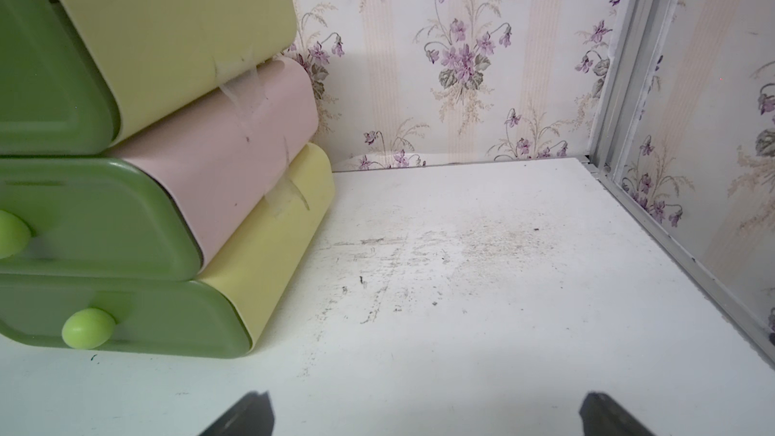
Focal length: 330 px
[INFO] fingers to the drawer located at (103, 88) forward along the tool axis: 79 millimetres
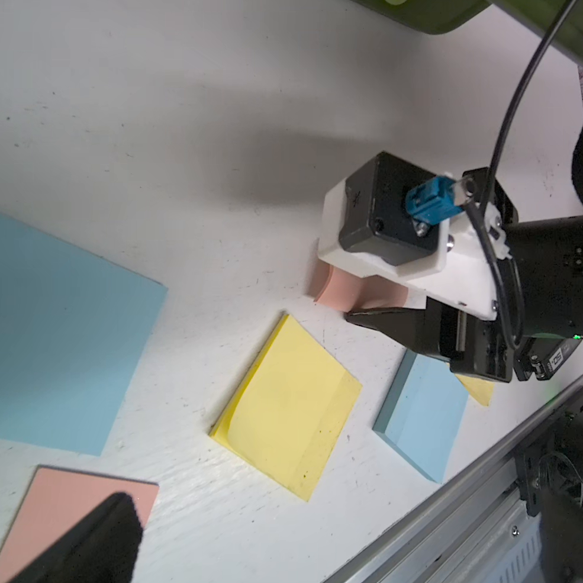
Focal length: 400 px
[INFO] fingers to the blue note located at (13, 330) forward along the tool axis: 74 millimetres
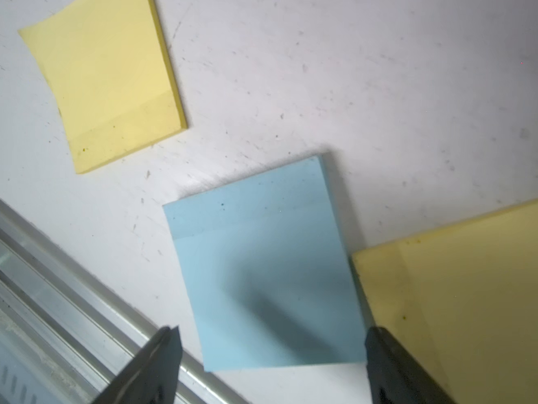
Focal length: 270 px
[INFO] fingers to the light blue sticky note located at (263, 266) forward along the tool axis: 28 millimetres
